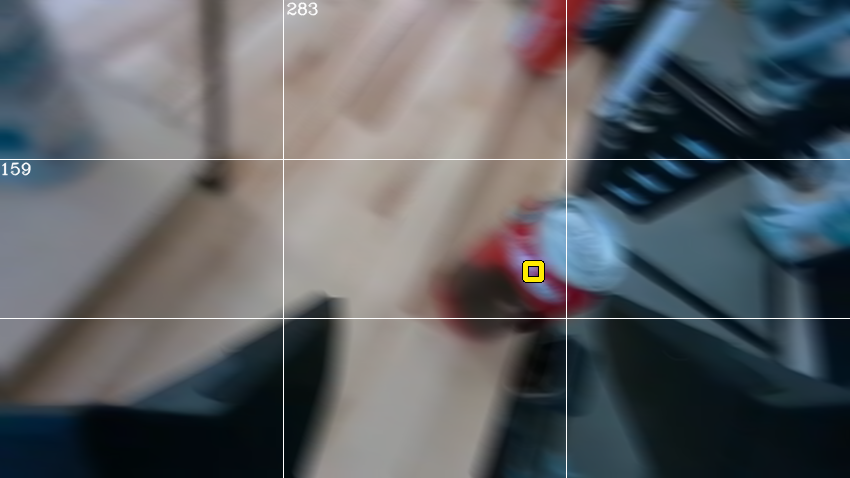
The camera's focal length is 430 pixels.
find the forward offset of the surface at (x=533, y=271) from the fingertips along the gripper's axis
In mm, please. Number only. 110
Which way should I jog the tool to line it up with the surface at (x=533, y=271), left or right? right
